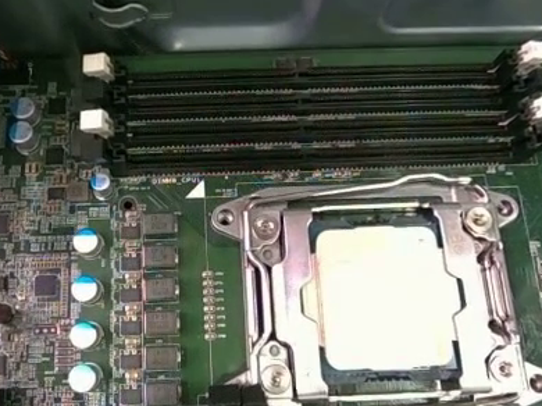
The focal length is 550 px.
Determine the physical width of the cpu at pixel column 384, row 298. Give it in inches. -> 1.8 inches.
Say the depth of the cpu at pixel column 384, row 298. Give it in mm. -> 168 millimeters.
